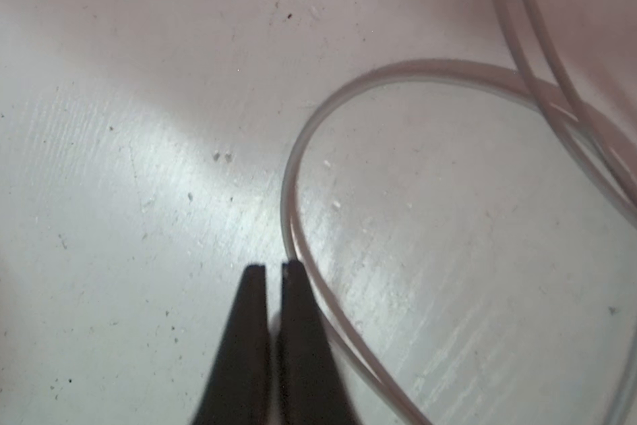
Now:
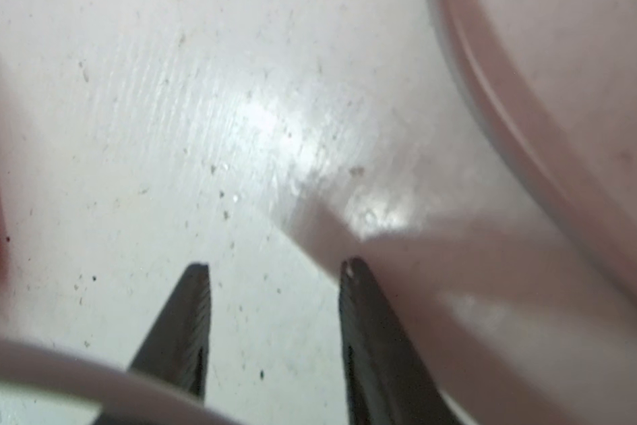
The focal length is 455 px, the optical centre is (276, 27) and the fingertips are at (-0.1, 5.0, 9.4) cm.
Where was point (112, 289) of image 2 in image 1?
[86, 387]
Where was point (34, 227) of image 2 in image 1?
[9, 344]
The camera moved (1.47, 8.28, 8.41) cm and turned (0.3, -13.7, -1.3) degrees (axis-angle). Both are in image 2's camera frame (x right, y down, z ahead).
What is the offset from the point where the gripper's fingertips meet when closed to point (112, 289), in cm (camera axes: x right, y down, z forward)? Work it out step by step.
Same point in image 1: (86, 387)
Lens distortion: small
Corrected for the turn = (86, 387) rotated by (-0.3, 13.7, 1.3) degrees = (196, 363)
Shift in x = 196 - 112 = 84 px
Pixels from centre = 196 - 276 = -80 px
Depth = (focal length × move right - pixels from centre × move ahead) / shift = (455 × 1.47 - (-80) × 8.41) / 84 = (668.85 - (-672.8)) / 84 = 1341.65 / 84 = 16.0 cm
Right of the camera ≈ -5.8 cm
Down from the camera ≈ 8.6 cm
From the fingertips = (right, down, depth) - fingertips = (-5.8, 8.6, 16.0) - (-0.1, 5.0, 9.4) = (-5.7, 3.6, 6.6) cm
Between the fingers? no
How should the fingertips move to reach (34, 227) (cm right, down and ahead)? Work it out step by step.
Same point in image 1: (9, 344)
Lens distortion: small
Corrected for the turn = (9, 344) rotated by (-0.3, 13.7, 1.3) degrees = (133, 311)
Shift in x = 133 - 34 = 99 px
Pixels from centre = 133 - 276 = -143 px
Depth = (focal length × move right - pixels from centre × move ahead) / shift = (455 × 1.47 - (-143) × 8.41) / 99 = (668.85 - (-1202.63)) / 99 = 1871.48 / 99 = 18.9 cm
Right of the camera ≈ -10.0 cm
Down from the camera ≈ 7.8 cm
From the fingertips = (right, down, depth) - fingertips = (-10.0, 7.8, 18.9) - (-0.1, 5.0, 9.4) = (-9.9, 2.8, 9.5) cm
Between the fingers? no
